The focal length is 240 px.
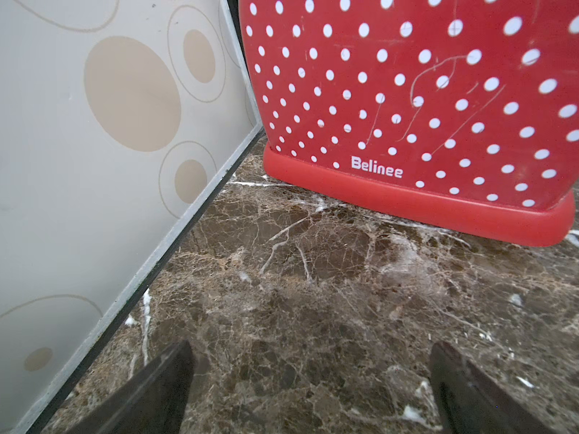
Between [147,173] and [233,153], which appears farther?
[233,153]

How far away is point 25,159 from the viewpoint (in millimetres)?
208

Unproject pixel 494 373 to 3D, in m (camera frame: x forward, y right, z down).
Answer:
(0.138, 0.125, 0.089)

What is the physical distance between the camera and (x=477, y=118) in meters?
0.14

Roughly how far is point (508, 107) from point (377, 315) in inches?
5.73

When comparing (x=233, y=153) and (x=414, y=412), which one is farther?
(x=233, y=153)

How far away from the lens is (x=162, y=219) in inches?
12.72

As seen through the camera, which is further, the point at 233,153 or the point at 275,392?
the point at 233,153

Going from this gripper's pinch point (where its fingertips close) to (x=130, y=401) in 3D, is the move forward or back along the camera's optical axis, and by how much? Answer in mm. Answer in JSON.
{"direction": "back", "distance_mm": 25}

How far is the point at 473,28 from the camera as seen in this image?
113 millimetres

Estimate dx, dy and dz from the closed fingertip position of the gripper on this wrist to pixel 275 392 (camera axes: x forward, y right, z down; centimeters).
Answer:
(6.4, -1.6, 5.6)

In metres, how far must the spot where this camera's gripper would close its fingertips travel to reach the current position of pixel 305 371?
0.08

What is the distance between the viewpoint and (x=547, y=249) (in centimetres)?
17.5

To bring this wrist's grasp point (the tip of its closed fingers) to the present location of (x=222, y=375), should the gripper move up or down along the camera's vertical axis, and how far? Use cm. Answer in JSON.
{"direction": "down", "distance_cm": 5.3}

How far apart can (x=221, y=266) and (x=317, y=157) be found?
131 mm

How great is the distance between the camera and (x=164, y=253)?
32.5cm

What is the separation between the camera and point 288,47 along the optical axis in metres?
0.17

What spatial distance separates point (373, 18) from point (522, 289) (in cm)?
19.8

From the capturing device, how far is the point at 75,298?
9.90 inches

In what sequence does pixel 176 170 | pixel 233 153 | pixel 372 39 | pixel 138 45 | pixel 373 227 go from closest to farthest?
pixel 372 39, pixel 373 227, pixel 138 45, pixel 176 170, pixel 233 153

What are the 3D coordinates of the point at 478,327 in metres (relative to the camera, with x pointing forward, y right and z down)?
(0.155, 0.128, 0.070)

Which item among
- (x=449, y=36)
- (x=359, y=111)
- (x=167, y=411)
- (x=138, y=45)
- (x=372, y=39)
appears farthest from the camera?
(x=138, y=45)

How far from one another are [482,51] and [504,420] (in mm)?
147

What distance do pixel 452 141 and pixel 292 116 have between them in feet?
0.41

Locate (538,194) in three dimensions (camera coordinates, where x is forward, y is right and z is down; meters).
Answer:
(0.148, 0.165, -0.014)

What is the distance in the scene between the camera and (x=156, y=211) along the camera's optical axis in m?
0.31

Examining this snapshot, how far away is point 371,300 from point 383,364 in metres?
0.04
